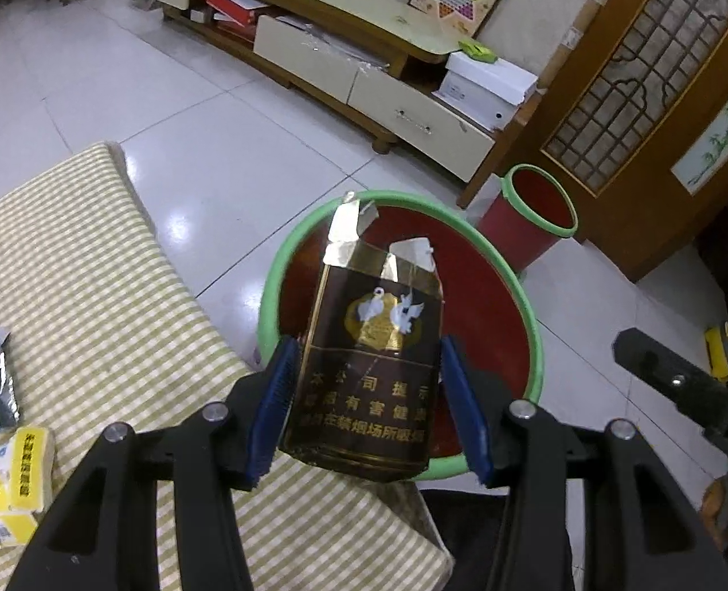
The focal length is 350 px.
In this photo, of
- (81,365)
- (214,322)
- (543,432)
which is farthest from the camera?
(214,322)

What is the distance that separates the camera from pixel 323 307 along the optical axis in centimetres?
10.6

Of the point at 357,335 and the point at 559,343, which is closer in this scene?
the point at 357,335

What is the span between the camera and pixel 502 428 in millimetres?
76

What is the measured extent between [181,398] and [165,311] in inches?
2.65

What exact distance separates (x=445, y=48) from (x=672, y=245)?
1162mm

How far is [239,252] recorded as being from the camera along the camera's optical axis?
0.803m

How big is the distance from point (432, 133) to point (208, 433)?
1063mm

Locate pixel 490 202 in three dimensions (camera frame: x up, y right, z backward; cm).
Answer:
(32.3, 44.8, -116.1)

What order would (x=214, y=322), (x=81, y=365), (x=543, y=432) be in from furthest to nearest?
(x=214, y=322), (x=81, y=365), (x=543, y=432)

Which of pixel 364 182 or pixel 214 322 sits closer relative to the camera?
pixel 214 322

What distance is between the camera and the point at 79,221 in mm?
238

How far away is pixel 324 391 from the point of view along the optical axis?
101 mm

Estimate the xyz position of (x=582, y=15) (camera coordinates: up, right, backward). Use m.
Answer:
(0.877, 0.708, -0.691)

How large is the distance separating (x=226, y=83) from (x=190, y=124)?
0.282 m

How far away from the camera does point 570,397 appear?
883 millimetres

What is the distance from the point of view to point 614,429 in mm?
64

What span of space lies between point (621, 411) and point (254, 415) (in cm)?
126.5

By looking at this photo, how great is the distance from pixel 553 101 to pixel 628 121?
0.932ft

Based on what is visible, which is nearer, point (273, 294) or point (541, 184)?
point (273, 294)

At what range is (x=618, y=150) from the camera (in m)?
0.918

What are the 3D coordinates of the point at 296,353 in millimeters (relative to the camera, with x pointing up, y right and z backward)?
(-19, -21, -110)

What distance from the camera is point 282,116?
106.7cm
